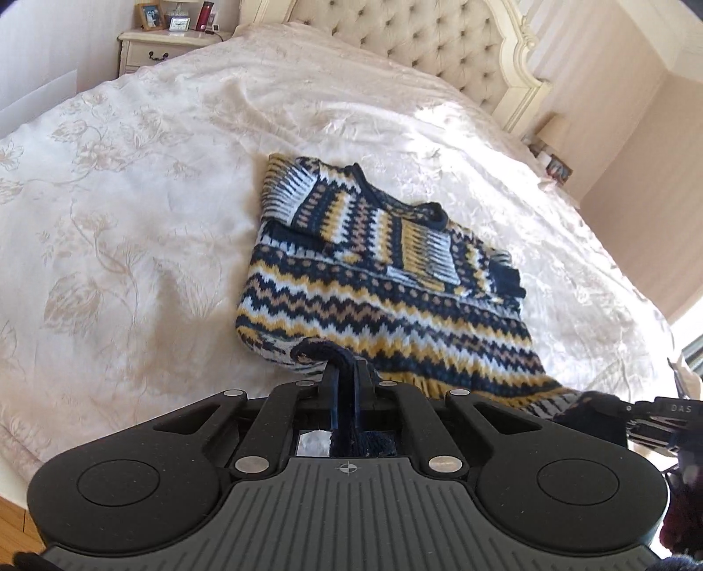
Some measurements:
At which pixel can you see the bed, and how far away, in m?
(x=132, y=220), 0.262 metres
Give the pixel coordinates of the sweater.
(x=378, y=281)
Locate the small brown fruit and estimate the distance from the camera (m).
I can't spot any small brown fruit.
